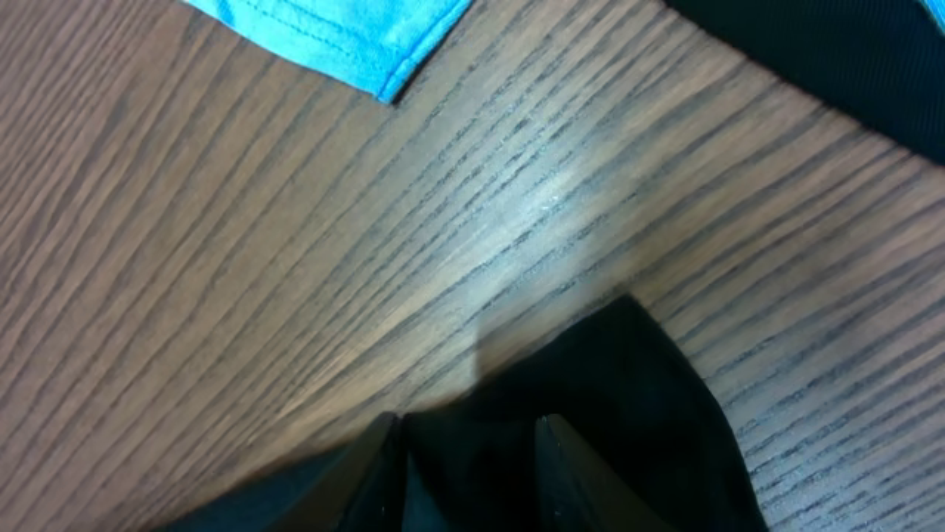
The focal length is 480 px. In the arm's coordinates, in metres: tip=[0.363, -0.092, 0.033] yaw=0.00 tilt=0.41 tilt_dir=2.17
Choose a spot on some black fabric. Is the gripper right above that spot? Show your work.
Black fabric: pixel (854, 49)
Spot straight below the gripper: (503, 375)
Error right in the image: about 0.076 m
Error up in the image: about 0.081 m
Image right, in the arm's axes = (cos(yaw), sin(yaw)) = (cos(0.00), sin(0.00)) = (1.000, 0.000)
Image up, in the arm's axes = (-sin(yaw), cos(yaw)) = (0.000, 1.000)
Move = error right * image right + error up * image up = 0.076 * (1.000, 0.000) + 0.081 * (0.000, 1.000) = (0.076, 0.081) m
New position = tip + move = (0.363, -0.092) + (0.076, 0.081) = (0.439, -0.011) m
Length of the move = sqrt(0.076^2 + 0.081^2) = 0.111 m
Lined up (within 0.02 m)? 0.111 >= 0.02, so no
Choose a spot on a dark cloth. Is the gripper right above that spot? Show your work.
Dark cloth: pixel (585, 445)
Spot straight below the gripper: (503, 375)
Error right in the image: about 0.022 m
Error up in the image: about 0.008 m, after correcting for the viewing angle (in raw pixels, the point is below the landing spot)
Image right, in the arm's axes = (cos(yaw), sin(yaw)) = (cos(0.00), sin(0.00)) = (1.000, 0.000)
Image up, in the arm's axes = (-sin(yaw), cos(yaw)) = (0.000, 1.000)
Move = error right * image right + error up * image up = 0.022 * (1.000, 0.000) + 0.008 * (0.000, 1.000) = (0.022, 0.008) m
New position = tip + move = (0.363, -0.092) + (0.022, 0.008) = (0.385, -0.084) m
Length of the move = sqrt(0.022^2 + 0.008^2) = 0.023 m
Lined up (within 0.02 m)? 0.023 >= 0.02, so no
